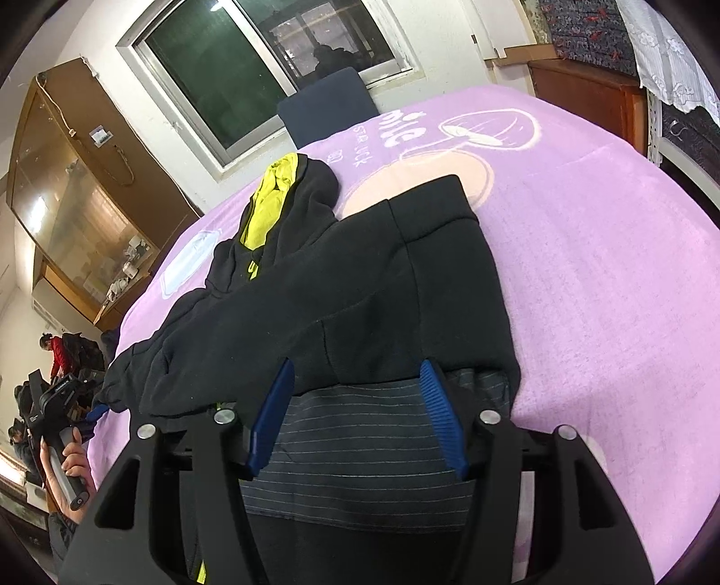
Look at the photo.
more remote of the surface at 480,192 and the surface at 563,300	surface at 480,192
depth at the surface at 510,240 (m)	0.15
the surface at 371,143 range from camera (m)	0.37
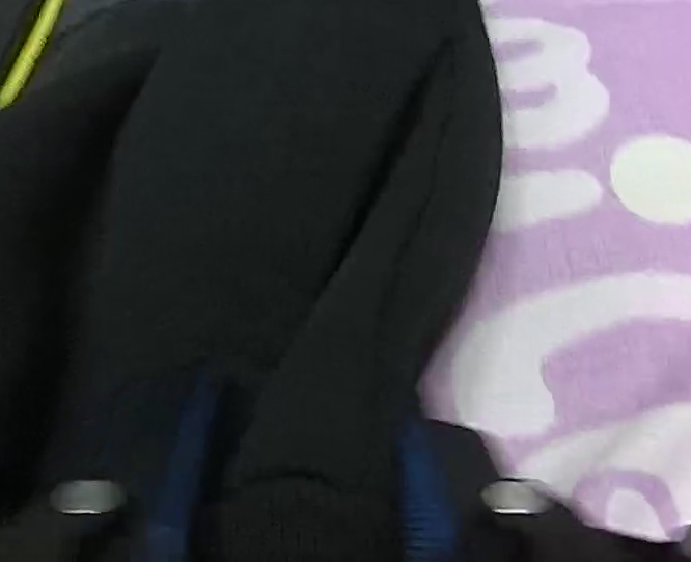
more remote of the surface at 183,145 and the surface at 643,45	surface at 643,45
depth at the surface at 33,299 (m)	0.13
the surface at 155,252 range from camera (m)	0.13
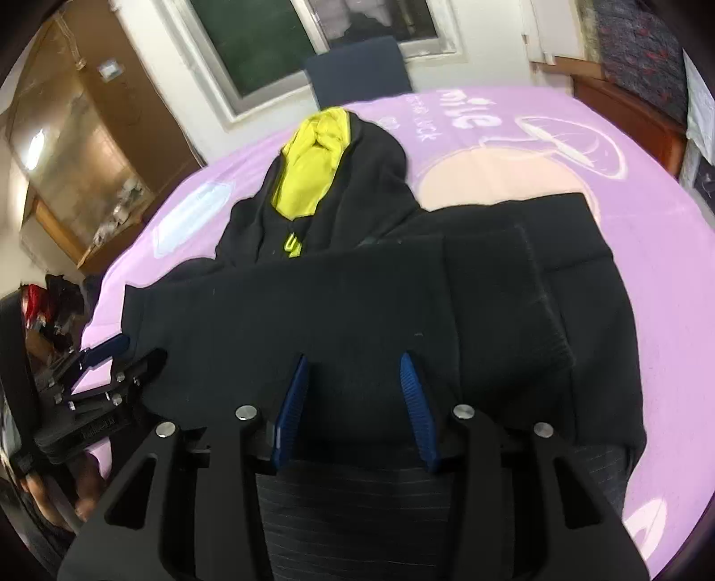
more remote of the surface at 565,417 and the surface at 414,246	surface at 414,246
depth at the surface at 299,275 (m)	0.16
the surface at 442,239 range from camera (m)	0.13
